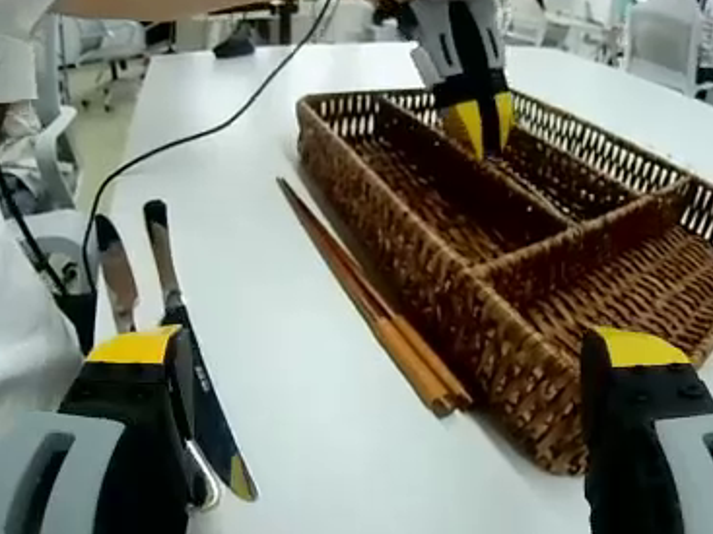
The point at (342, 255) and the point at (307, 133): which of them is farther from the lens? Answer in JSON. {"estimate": "point at (307, 133)"}
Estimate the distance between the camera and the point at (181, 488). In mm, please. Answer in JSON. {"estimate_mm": 79}
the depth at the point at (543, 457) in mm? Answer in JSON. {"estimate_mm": 147}
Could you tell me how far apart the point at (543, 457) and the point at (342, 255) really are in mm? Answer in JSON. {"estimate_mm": 167}
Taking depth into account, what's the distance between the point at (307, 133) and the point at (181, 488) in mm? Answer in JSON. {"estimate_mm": 293}
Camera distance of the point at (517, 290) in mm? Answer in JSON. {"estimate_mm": 201}
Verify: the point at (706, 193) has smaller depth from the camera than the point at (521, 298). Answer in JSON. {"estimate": false}
